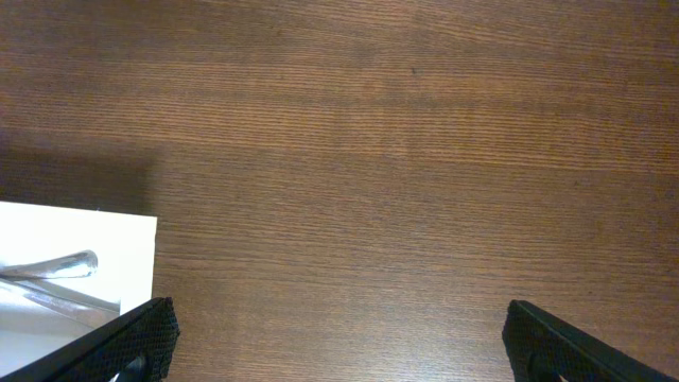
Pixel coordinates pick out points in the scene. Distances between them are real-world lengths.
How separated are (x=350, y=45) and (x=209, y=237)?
19.1cm

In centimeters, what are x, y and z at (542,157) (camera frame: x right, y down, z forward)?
(17.0, -2.6, 28.1)

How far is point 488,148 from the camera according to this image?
0.919ft

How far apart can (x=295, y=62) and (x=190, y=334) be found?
0.761ft

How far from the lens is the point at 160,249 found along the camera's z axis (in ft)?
0.886

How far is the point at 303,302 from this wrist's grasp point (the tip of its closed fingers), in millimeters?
187

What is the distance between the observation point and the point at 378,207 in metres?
0.276

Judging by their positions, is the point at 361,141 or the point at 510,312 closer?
the point at 510,312

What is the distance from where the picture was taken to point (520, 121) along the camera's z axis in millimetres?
281

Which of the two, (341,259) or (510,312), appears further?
(341,259)

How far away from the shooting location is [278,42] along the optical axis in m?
0.277

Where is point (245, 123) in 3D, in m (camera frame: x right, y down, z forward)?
(-0.073, -0.053, 0.275)

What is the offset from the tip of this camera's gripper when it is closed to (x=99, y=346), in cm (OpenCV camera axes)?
(-4.6, -0.4, -2.8)

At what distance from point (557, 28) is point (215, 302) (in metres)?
0.358

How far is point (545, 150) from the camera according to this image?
0.923 feet

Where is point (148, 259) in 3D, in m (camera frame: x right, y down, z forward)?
(-0.121, 0.045, 0.219)

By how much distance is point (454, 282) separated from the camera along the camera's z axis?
27.6 centimetres

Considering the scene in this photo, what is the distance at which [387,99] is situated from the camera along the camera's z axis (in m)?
0.279

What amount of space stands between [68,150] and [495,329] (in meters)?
0.370

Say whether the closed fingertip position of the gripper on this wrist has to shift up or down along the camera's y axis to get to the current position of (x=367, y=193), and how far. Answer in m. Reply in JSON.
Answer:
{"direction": "up", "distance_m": 0.032}

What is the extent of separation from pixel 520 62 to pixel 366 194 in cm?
16.9

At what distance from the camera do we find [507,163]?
28.0 cm

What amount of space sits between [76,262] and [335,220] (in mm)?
205

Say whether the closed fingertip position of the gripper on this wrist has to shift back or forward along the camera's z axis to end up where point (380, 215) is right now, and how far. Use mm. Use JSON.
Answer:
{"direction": "forward", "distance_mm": 181}
